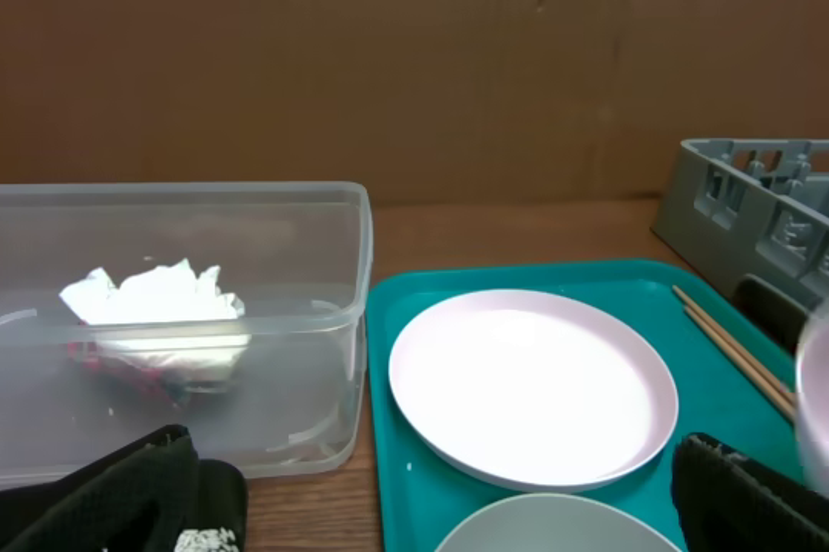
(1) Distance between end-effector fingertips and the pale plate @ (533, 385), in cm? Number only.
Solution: 25.8
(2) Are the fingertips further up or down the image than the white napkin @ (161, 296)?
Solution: down
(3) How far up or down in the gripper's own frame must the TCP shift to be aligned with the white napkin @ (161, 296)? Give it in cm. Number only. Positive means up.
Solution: -8.3
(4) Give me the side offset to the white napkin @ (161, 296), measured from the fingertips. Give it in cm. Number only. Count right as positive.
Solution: -18.2
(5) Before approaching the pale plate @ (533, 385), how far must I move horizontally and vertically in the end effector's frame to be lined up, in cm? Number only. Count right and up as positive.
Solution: 6.5, -14.5
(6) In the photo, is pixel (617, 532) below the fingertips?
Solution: yes
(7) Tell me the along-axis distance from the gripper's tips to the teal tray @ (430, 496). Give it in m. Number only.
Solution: 0.119
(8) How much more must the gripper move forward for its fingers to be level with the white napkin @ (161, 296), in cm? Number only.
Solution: 21.6
